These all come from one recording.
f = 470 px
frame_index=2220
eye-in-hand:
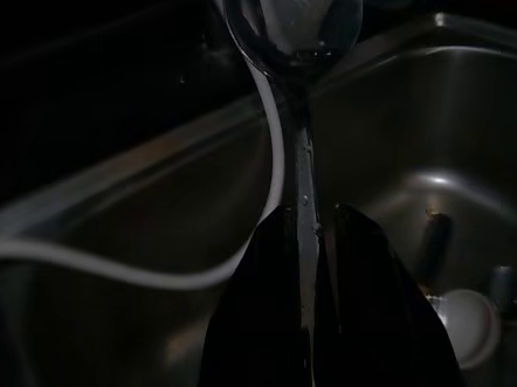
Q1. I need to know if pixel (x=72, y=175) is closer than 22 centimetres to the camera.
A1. no

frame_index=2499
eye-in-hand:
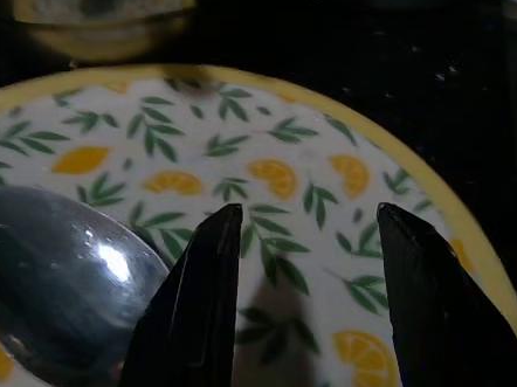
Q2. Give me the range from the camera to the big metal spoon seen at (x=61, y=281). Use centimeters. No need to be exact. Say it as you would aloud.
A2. thirteen centimetres

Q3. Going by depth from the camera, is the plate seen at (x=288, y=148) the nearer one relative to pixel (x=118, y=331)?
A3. no

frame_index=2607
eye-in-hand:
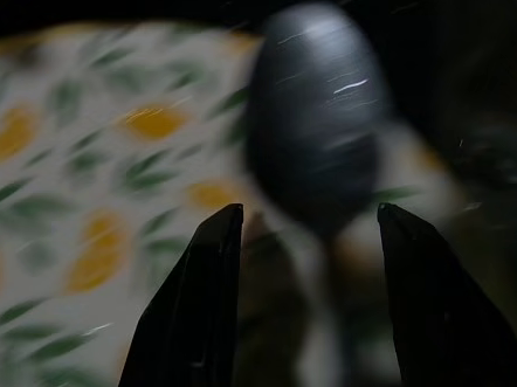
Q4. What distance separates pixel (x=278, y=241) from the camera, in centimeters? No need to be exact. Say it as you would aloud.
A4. fourteen centimetres

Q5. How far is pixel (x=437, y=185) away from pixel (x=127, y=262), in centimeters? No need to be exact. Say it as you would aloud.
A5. nine centimetres

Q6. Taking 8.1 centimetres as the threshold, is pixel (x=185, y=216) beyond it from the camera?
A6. yes

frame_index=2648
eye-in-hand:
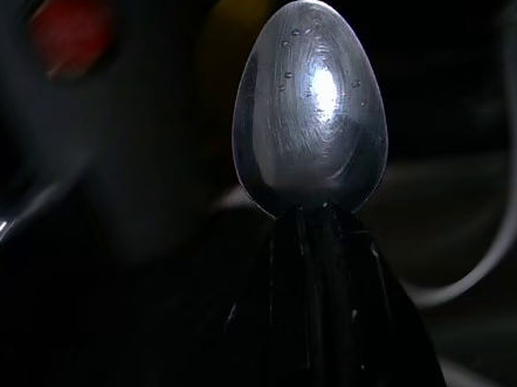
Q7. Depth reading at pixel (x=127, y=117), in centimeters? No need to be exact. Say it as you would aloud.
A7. twenty-seven centimetres

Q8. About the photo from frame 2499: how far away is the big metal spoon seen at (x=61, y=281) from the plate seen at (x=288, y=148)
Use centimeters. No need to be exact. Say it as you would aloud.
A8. nine centimetres

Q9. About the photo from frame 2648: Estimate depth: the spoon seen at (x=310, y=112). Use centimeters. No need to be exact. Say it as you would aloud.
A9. twelve centimetres

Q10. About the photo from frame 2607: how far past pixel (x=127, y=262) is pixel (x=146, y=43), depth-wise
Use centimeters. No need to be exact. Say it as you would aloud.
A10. three centimetres

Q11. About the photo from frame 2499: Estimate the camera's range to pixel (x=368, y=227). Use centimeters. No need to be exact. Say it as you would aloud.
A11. fifteen centimetres

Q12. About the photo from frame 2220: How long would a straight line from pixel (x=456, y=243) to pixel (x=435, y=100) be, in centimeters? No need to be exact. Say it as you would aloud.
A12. seventeen centimetres

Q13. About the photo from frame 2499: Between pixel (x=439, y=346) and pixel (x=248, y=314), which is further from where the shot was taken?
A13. pixel (x=248, y=314)

